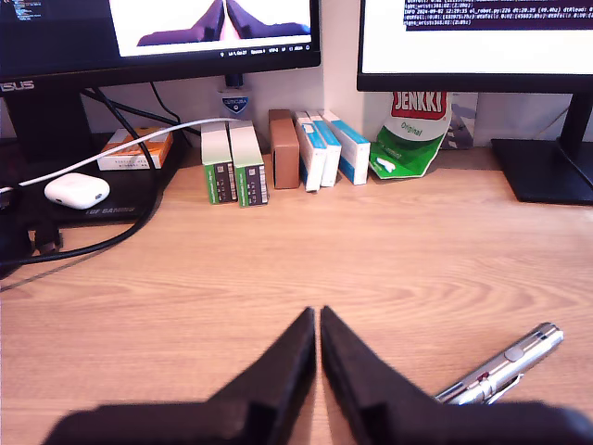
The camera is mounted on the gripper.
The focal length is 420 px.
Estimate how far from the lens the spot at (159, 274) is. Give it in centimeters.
Around 35.7 centimeters.
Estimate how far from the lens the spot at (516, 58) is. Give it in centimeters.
Around 43.3 centimeters.
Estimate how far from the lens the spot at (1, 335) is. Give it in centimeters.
Around 29.9 centimeters.
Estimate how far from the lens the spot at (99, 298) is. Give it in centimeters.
Around 33.2 centimeters.
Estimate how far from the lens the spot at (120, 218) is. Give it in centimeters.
Around 42.2 centimeters.
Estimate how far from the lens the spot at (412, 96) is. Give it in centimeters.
Around 56.0 centimeters.
